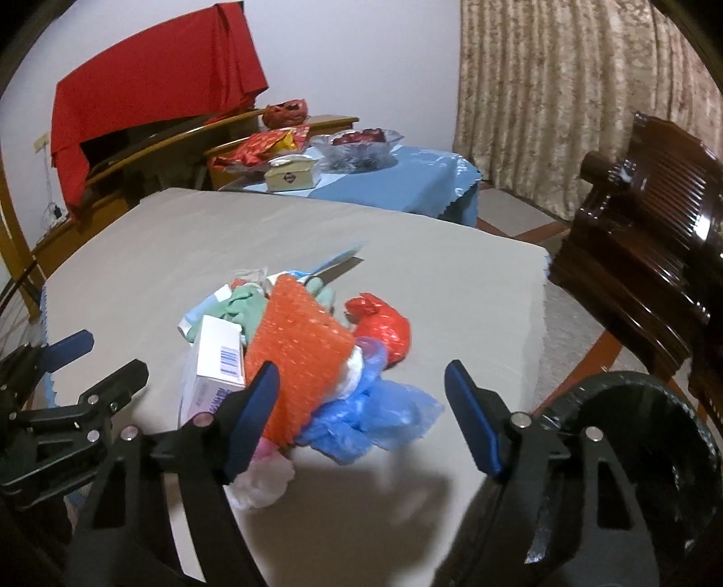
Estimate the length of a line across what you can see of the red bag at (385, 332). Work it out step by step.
Actual span ≈ 7.6 cm
Opposite edges: (352, 298), (407, 355)
Apparent span = √((407 − 352)² + (355 − 298)²) = 79 px
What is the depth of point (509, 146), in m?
1.705
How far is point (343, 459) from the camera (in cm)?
16.4
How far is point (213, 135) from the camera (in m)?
1.086
